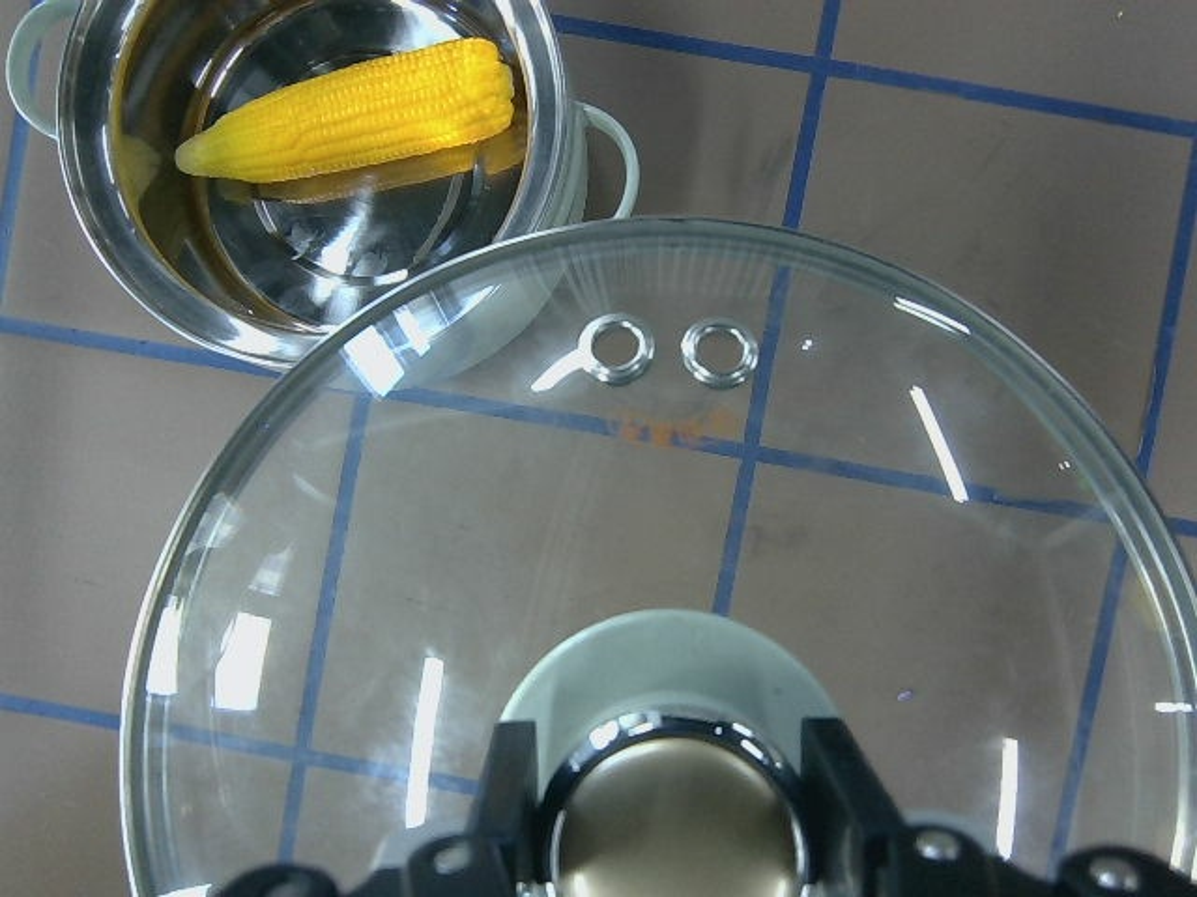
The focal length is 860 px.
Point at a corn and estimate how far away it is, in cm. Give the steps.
Location: (434, 98)
Edge pixels: (175, 160), (512, 79)
Size in pixels = √((512 - 175)² + (160 - 79)²) = 347 px
True size ≈ 17.9 cm
Distance = focal length × true size / size in pixels = 860 × 17.9 / 347 = 44.4 cm
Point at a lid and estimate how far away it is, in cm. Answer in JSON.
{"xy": [799, 447], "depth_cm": 49.0}
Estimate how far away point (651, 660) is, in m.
0.161
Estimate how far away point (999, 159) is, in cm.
51.7
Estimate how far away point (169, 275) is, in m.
0.409
